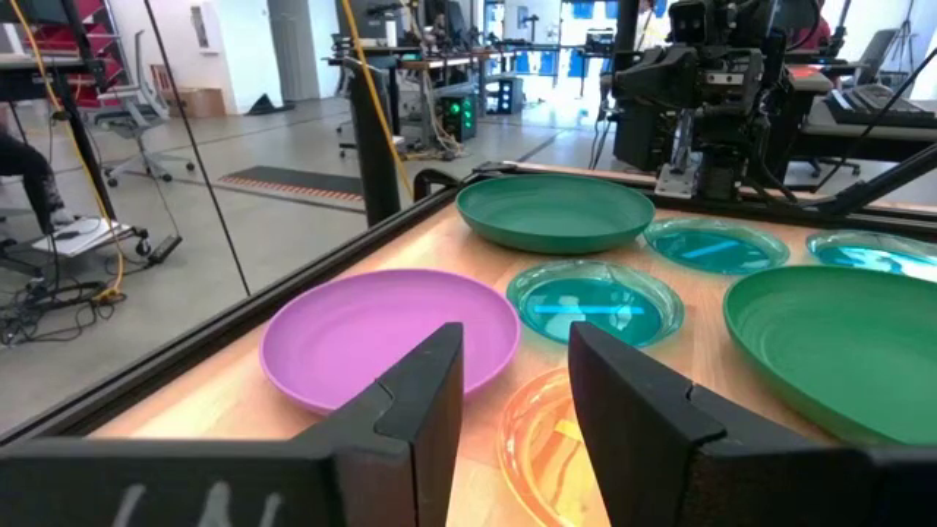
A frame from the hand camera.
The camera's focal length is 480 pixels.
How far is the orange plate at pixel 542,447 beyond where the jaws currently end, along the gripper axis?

13.9 cm

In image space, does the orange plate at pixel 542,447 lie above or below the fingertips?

below

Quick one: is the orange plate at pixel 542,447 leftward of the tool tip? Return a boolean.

false

